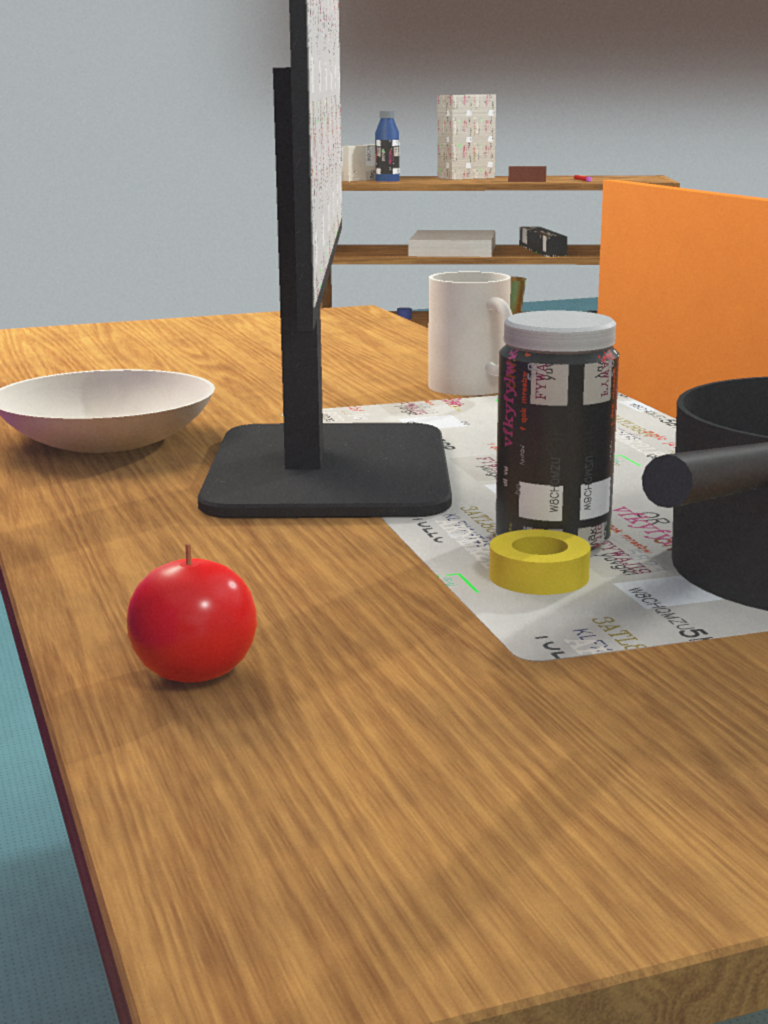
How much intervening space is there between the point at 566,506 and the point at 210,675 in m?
0.261

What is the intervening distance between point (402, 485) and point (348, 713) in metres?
0.324

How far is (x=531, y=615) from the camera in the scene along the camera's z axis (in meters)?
0.712

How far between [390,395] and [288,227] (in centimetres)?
33.8

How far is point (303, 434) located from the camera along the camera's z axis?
93.9cm

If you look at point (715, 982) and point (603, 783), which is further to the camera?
point (603, 783)

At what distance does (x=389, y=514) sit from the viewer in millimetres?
871

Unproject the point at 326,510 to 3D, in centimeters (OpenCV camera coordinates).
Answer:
(-3.7, -0.1, 87.0)

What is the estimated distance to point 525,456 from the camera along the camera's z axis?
0.783 m

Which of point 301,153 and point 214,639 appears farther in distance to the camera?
point 301,153

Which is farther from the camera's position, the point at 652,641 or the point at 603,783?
the point at 652,641

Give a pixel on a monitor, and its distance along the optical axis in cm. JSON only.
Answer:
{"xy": [348, 451], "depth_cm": 99.2}

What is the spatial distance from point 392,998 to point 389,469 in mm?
560

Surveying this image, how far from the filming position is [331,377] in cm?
129.1

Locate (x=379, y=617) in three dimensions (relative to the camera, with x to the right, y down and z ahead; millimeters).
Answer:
(-2, 56, 712)

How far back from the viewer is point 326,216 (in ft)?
2.771

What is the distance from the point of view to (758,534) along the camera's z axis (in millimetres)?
706

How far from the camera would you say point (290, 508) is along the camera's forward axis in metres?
0.869

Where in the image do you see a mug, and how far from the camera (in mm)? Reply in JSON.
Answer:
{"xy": [466, 331], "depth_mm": 1194}
